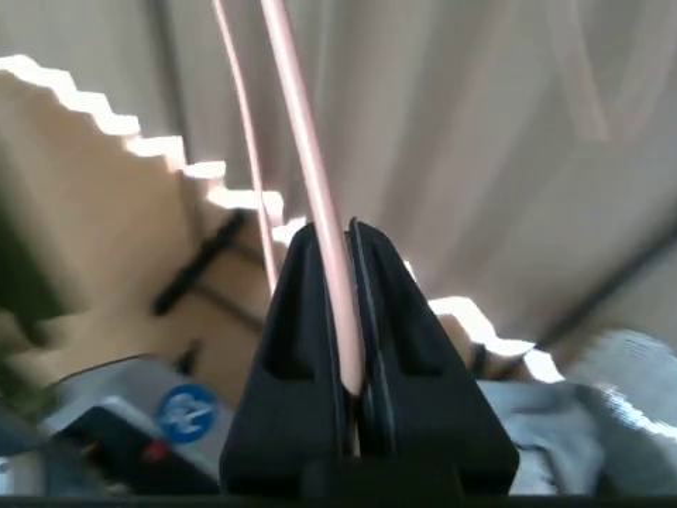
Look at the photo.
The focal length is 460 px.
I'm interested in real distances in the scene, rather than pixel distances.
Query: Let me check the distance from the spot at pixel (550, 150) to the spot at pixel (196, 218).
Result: distance from the spot at pixel (550, 150) to the spot at pixel (196, 218) is roughly 849 mm
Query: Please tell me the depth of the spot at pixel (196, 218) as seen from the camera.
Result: The distance between the camera and the spot at pixel (196, 218) comes out to 1207 mm.
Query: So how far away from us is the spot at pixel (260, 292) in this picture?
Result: The range from the camera to the spot at pixel (260, 292) is 1132 mm.
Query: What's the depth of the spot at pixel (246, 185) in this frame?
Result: The distance between the lens and the spot at pixel (246, 185) is 1248 mm.
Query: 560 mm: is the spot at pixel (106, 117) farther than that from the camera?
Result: Yes
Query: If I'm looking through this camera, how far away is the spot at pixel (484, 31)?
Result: From the lens, the spot at pixel (484, 31) is about 647 mm away.
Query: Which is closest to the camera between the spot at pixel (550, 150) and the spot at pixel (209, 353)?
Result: Out of the spot at pixel (550, 150) and the spot at pixel (209, 353), closest to the camera is the spot at pixel (550, 150).
